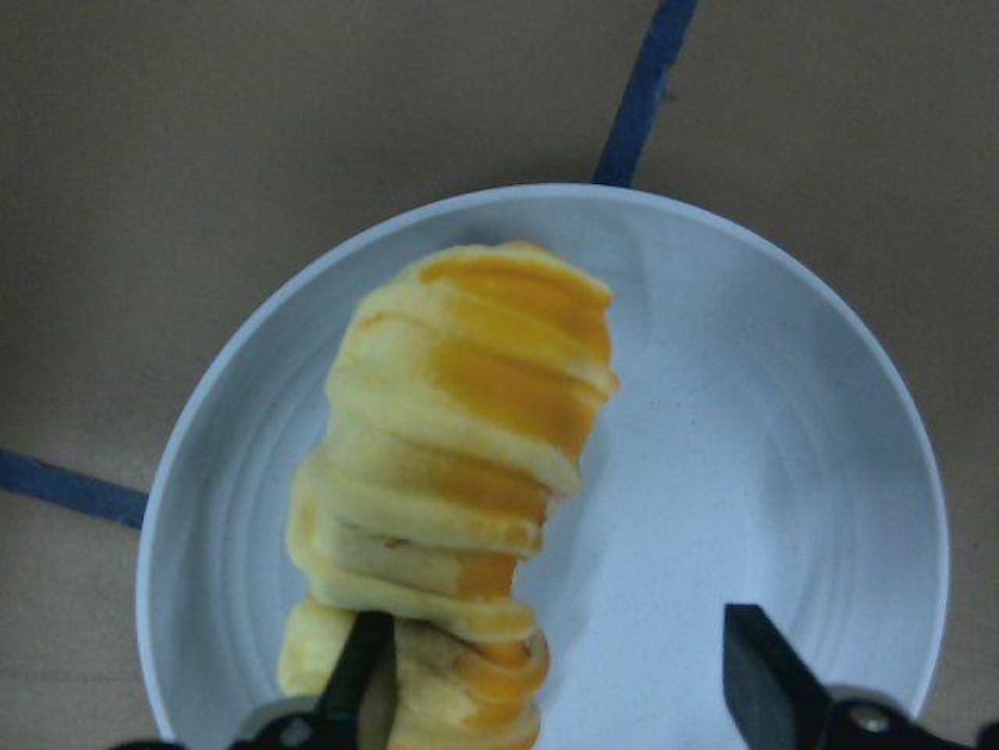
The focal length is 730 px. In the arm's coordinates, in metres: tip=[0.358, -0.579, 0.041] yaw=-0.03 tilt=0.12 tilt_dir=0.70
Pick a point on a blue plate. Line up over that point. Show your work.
Blue plate: at (779, 391)
Where the gripper would land: (532, 579)
Error right in the picture: about 0.067 m
Error up in the picture: about 0.050 m
Picture right, in the arm's axes = (cos(yaw), sin(yaw)) = (cos(-0.03), sin(-0.03)) = (1.000, -0.030)
Picture up, in the arm's axes = (-sin(yaw), cos(yaw)) = (0.030, 1.000)
Move = error right * picture right + error up * picture up = 0.067 * (1.000, -0.030) + 0.050 * (0.030, 1.000) = (0.069, 0.048) m
New position = tip + move = (0.358, -0.579) + (0.069, 0.048) = (0.427, -0.531) m
Length of the move = sqrt(0.069^2 + 0.048^2) = 0.084 m
Lined up to begin with (within 0.02 m)? 0.084 >= 0.02, so no
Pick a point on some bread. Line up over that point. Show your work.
Bread: at (453, 469)
Where the gripper would land: (532, 579)
Error right in the picture: about -0.022 m
Error up in the picture: about 0.039 m
Picture right, in the arm's axes = (cos(yaw), sin(yaw)) = (cos(-0.03), sin(-0.03)) = (1.000, -0.030)
Picture up, in the arm's axes = (-sin(yaw), cos(yaw)) = (0.030, 1.000)
Move = error right * picture right + error up * picture up = -0.022 * (1.000, -0.030) + 0.039 * (0.030, 1.000) = (-0.021, 0.040) m
New position = tip + move = (0.358, -0.579) + (-0.021, 0.040) = (0.337, -0.539) m
Length of the move = sqrt((-0.021)^2 + 0.040^2) = 0.045 m
Lined up to begin with (within 0.02 m)? 0.045 >= 0.02, so no
